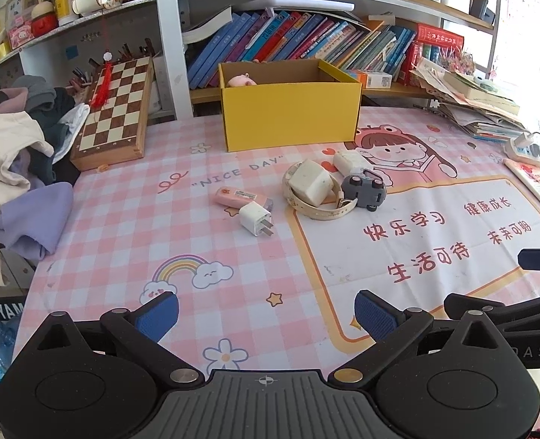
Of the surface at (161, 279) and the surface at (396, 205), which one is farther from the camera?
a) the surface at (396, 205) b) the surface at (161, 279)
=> a) the surface at (396, 205)
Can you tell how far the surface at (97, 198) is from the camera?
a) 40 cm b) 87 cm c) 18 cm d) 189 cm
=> a) 40 cm
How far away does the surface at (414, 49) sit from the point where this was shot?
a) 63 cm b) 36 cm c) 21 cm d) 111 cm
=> a) 63 cm
